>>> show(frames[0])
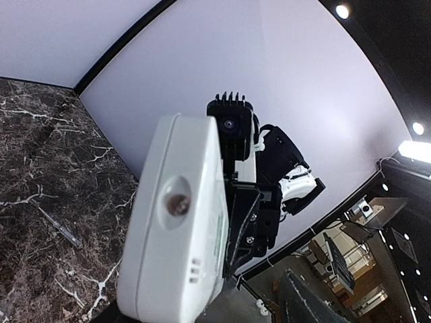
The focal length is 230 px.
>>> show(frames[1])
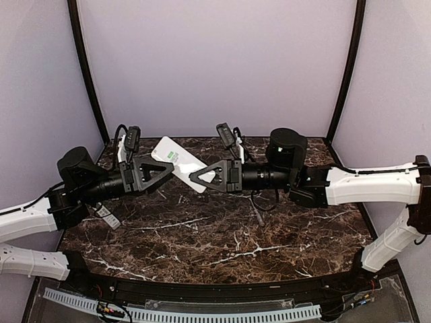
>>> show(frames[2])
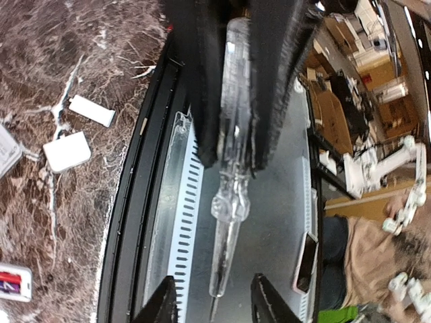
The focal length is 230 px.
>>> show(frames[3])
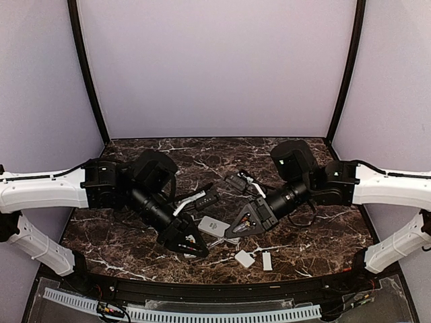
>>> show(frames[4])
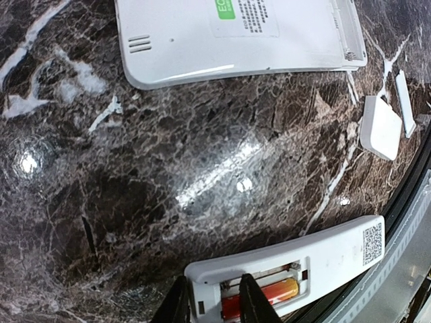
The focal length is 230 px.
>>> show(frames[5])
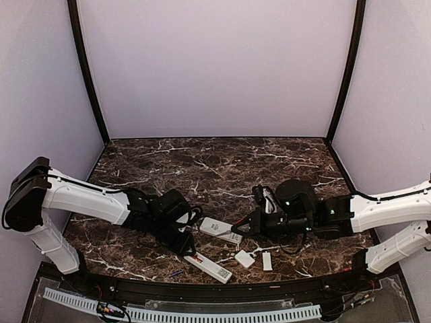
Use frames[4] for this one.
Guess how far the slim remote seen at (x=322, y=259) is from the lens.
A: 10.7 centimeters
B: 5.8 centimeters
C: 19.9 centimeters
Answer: A: 10.7 centimeters
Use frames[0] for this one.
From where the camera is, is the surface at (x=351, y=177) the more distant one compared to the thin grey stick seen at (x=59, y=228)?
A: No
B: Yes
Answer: B: Yes
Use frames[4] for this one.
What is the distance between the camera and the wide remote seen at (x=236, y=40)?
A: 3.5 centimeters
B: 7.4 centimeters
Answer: B: 7.4 centimeters
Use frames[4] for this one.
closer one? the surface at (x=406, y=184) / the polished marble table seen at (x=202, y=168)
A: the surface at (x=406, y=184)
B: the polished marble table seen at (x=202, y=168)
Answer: B: the polished marble table seen at (x=202, y=168)
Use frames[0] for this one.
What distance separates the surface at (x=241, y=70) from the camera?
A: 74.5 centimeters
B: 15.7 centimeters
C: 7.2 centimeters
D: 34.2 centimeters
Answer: A: 74.5 centimeters
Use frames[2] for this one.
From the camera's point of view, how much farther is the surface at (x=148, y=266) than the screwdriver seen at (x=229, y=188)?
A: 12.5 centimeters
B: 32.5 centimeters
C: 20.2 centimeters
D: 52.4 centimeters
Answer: C: 20.2 centimeters
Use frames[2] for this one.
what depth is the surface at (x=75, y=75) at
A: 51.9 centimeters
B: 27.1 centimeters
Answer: B: 27.1 centimeters
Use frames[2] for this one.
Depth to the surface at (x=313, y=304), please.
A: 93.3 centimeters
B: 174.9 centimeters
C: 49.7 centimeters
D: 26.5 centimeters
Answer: C: 49.7 centimeters
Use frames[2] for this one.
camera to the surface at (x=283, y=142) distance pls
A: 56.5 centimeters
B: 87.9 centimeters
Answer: A: 56.5 centimeters
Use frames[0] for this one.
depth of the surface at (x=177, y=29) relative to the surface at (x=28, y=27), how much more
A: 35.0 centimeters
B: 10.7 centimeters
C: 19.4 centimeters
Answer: A: 35.0 centimeters
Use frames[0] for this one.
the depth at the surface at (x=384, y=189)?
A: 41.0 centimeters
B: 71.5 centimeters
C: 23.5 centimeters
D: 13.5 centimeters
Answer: B: 71.5 centimeters
